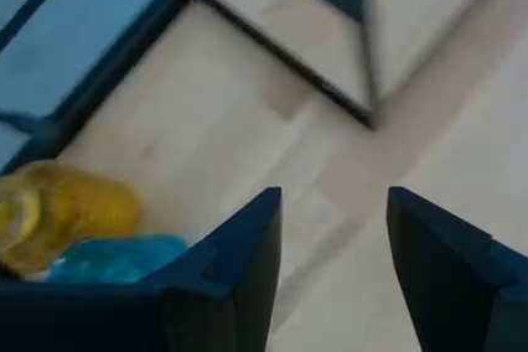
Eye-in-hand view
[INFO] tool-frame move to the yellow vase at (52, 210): left by 161 millimeters, then down by 73 millimeters, then forward by 118 millimeters
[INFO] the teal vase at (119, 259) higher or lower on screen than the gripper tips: lower
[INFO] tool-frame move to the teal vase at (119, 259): left by 114 millimeters, then down by 94 millimeters, then forward by 98 millimeters
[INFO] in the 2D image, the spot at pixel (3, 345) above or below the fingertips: below
